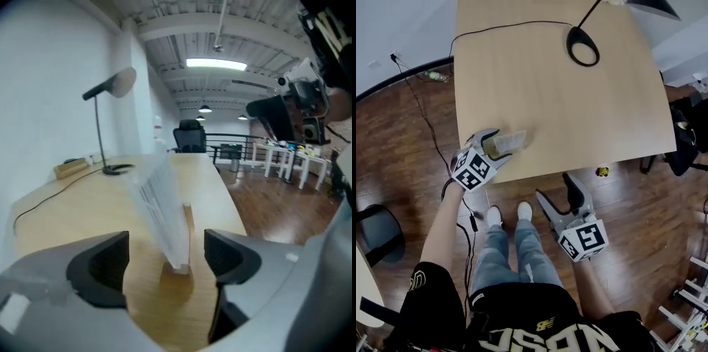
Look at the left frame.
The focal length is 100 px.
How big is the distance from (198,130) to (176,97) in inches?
125.70

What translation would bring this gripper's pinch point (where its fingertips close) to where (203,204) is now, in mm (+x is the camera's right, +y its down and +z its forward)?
(72, 12, 133)

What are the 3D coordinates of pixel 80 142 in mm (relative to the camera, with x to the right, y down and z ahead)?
(-760, -279, 620)

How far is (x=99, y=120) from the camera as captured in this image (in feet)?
2.533

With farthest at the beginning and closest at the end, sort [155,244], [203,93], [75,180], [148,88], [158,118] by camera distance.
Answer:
[203,93]
[158,118]
[148,88]
[75,180]
[155,244]

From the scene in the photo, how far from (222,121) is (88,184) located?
16.942ft

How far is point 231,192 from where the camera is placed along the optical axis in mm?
1585

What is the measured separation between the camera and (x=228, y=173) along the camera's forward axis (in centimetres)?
244.9

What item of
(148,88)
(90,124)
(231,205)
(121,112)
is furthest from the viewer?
(148,88)

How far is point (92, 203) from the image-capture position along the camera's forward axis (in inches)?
9.06

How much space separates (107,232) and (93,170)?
0.554 metres

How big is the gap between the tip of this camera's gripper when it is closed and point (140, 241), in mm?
82

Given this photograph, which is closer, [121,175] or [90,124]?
[121,175]

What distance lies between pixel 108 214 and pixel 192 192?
22.4cm

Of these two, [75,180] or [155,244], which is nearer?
[155,244]

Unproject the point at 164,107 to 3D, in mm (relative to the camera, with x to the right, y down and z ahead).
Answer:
(-292, -2026, 2751)

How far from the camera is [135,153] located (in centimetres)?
120.5

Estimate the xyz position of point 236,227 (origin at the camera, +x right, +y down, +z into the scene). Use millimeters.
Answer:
(117, 95, 174)

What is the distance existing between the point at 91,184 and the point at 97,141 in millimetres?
694

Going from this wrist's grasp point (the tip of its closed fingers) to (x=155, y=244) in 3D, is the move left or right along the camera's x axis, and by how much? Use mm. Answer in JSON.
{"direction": "left", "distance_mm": 24}

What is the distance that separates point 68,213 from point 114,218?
147mm

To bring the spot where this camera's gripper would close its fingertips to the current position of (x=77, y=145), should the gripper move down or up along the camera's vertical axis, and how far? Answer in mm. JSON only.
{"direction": "up", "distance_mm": 305}

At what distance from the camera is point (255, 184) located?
6.176ft

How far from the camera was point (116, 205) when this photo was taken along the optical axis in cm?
23.0

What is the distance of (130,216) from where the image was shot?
201mm

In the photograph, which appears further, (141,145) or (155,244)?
(141,145)

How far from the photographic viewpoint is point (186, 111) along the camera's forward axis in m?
4.233
